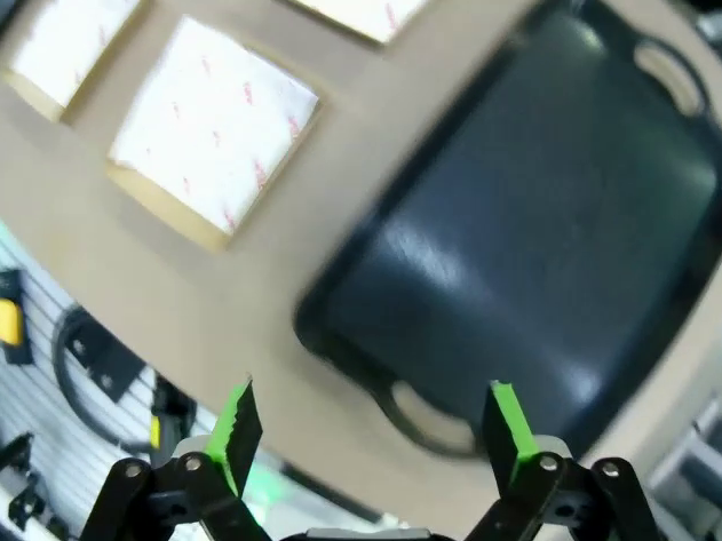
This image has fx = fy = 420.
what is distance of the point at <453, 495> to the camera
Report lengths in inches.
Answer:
13.2 inches.
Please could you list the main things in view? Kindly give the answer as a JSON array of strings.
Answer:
["black tray with handles", "shallow square boxes with white tops and red markings", "round-edged beige tabletop", "black gripper fingers with green edges", "black cable"]
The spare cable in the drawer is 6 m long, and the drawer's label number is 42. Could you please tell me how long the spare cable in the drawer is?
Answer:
6 m
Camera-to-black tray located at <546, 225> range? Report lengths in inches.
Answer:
The depth is 11.9 inches.
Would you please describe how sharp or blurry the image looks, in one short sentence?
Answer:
The image looks somewhat blurry, especially on the table surface and the items there.
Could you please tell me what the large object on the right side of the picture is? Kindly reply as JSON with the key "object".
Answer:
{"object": "black tray with handles"}
